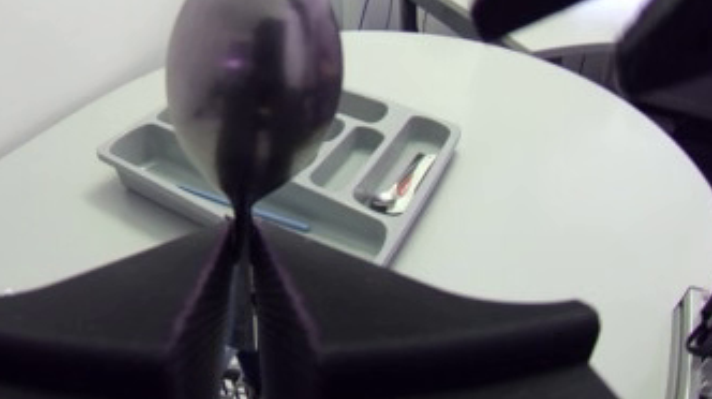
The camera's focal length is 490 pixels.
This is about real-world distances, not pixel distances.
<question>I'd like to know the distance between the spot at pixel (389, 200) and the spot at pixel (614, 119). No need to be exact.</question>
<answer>around 41 centimeters</answer>
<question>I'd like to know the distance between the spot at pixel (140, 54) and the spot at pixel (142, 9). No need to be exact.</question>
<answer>around 9 centimeters</answer>
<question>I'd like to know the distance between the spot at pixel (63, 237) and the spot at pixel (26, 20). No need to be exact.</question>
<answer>around 36 centimeters</answer>
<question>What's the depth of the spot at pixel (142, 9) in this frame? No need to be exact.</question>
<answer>around 77 centimeters</answer>
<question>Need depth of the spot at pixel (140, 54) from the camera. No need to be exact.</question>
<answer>around 81 centimeters</answer>
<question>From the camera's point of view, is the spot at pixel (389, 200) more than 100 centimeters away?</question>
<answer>no</answer>
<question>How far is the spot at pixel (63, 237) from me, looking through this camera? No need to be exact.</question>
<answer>around 49 centimeters</answer>
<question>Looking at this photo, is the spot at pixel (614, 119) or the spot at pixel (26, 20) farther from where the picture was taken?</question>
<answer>the spot at pixel (614, 119)</answer>
